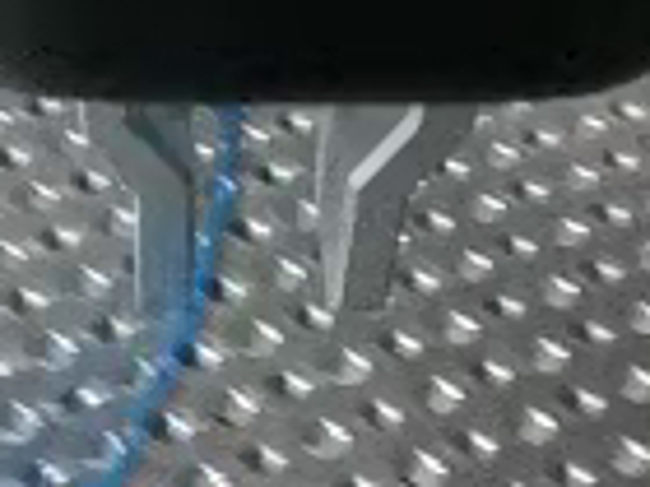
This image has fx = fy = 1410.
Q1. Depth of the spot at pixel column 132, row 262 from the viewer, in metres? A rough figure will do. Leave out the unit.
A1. 0.31

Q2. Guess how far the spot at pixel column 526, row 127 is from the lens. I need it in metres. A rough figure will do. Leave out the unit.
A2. 0.37

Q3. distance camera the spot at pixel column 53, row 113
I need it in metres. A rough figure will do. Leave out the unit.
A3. 0.34

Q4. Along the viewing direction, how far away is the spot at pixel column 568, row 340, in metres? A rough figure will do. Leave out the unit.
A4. 0.32

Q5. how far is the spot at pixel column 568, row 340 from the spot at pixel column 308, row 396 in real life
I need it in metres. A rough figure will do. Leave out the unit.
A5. 0.06

